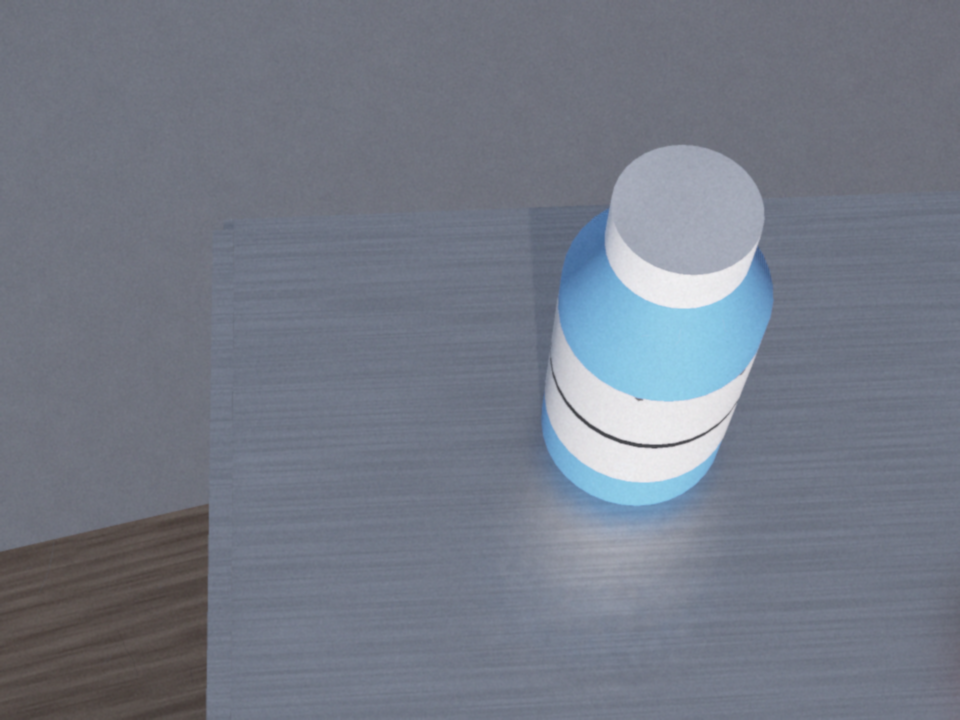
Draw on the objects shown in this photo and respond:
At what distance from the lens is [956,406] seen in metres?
0.409

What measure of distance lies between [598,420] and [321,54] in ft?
4.956

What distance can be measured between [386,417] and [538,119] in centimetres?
140.9

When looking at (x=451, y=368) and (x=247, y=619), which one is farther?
(x=451, y=368)

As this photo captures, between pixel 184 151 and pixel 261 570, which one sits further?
pixel 184 151

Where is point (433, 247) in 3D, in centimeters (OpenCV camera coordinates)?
(-1.2, -3.0, 42.6)

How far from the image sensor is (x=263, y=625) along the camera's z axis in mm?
378

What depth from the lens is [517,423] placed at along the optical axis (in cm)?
40.3

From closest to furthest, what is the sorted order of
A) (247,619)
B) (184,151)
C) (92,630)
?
(247,619), (92,630), (184,151)

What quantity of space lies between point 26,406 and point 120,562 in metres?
0.886

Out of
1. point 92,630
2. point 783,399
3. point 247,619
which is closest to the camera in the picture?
point 247,619

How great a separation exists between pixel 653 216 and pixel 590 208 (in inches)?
4.66

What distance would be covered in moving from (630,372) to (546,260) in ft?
0.317

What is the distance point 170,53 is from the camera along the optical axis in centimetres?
180.8

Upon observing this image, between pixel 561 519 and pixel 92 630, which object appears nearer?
pixel 561 519

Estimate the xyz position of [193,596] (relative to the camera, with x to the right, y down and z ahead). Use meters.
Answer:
(-0.135, 0.111, 0.762)

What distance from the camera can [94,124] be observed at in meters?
1.762

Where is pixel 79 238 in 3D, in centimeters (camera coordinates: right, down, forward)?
(-42.0, -12.7, 169.6)

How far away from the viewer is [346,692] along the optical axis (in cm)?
37.1

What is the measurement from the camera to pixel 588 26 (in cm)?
184.1

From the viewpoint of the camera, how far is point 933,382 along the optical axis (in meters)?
0.412

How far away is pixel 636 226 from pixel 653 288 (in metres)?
0.013

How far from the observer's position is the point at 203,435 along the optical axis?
5.243 ft
